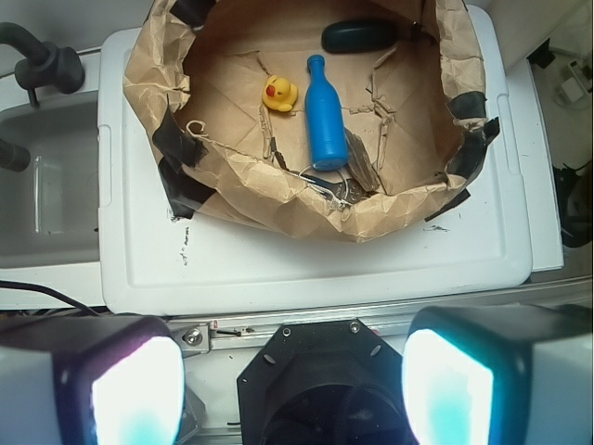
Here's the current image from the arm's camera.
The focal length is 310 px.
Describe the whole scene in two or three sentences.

An open, crumpled brown container with black tape around its rim sits on a white surface, holding a toy duck, a blue bottle, a dark rounded object and some scraps. A grey sink with a dark faucet is at the left. Parts of a gripper with brightly glowing tips are visible along the bottom edge.

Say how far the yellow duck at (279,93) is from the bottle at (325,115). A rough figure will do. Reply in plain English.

The distance of the yellow duck at (279,93) from the bottle at (325,115) is about 53 millimetres.

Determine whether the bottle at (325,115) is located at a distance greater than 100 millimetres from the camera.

Yes.

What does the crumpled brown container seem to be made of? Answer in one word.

Paper

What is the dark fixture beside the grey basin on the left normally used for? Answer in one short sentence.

It is a faucet, used to run water into the sink.

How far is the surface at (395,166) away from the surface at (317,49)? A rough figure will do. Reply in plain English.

Measured point to point, the surface at (395,166) and the surface at (317,49) are 151 millimetres apart.

